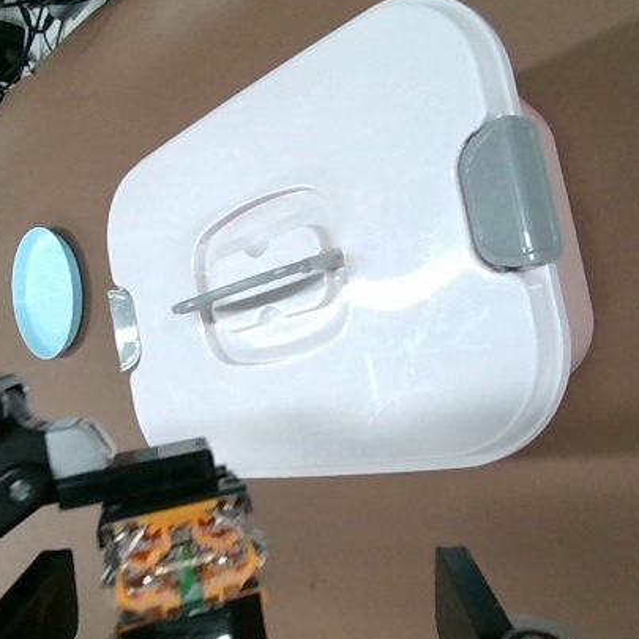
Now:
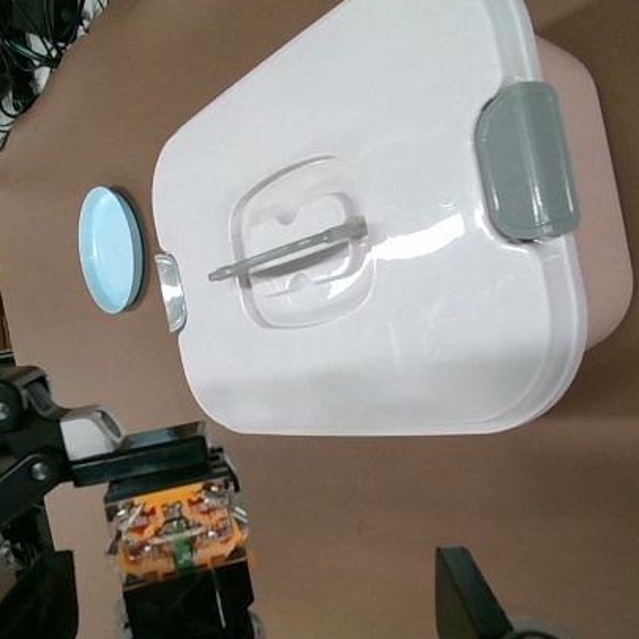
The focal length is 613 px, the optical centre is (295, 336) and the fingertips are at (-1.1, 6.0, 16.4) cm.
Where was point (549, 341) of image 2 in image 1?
[537, 368]
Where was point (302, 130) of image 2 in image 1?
[275, 162]
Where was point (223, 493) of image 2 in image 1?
[237, 512]
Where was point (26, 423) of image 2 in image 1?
[3, 434]
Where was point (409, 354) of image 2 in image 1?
[388, 386]
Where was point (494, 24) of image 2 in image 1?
[478, 62]
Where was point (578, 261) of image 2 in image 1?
[561, 289]
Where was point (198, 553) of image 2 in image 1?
[209, 583]
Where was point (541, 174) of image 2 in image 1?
[527, 203]
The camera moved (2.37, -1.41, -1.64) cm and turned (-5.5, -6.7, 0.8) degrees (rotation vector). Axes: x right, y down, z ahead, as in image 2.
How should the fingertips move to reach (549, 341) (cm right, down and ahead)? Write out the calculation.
Match in image 1: (537, 368)
Lens distortion: small
With the camera's turn undone = (537, 368) rotated by (5.5, 6.7, -0.8) degrees = (624, 305)
Parallax in x = 624 - 549 = 75 px
Pixels from centre = 624 - 295 = 329 px
Depth = (focal length · move right - pixels from centre · move ahead) / parallax = (613 · 2.37 - 329 · (-1.64)) / 75 = (1452.81 - (-539.56)) / 75 = 1992.37 / 75 = 26.6 cm
Right of the camera = (x - centre x) · depth / focal length = (549 - 295) · 26.6 / 613 = 11.0 cm
Down from the camera = (y - centre y) · depth / focal length = (341 - 336) · 26.6 / 613 = 0.2 cm
Offset = (right, down, depth) - fingertips = (11.0, 0.2, 26.6) - (-1.1, 6.0, 16.4) = (12.1, -5.8, 10.2) cm
Between the fingers? no
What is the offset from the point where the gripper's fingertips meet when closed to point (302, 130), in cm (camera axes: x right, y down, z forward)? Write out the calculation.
Match in image 1: (275, 162)
Lens distortion: small
With the camera's turn undone = (275, 162) rotated by (5.5, 6.7, -0.8) degrees = (344, 96)
Parallax in x = 344 - 302 = 42 px
Pixels from centre = 344 - 295 = 49 px
Depth = (focal length · move right - pixels from centre · move ahead) / parallax = (613 · 2.37 - 49 · (-1.64)) / 42 = (1452.81 - (-80.36)) / 42 = 1533.17 / 42 = 36.5 cm
Right of the camera = (x - centre x) · depth / focal length = (302 - 295) · 36.5 / 613 = 0.4 cm
Down from the camera = (y - centre y) · depth / focal length = (130 - 336) · 36.5 / 613 = -12.3 cm
Offset = (right, down, depth) - fingertips = (0.4, -12.3, 36.5) - (-1.1, 6.0, 16.4) = (1.5, -18.3, 20.1) cm
Between the fingers? no
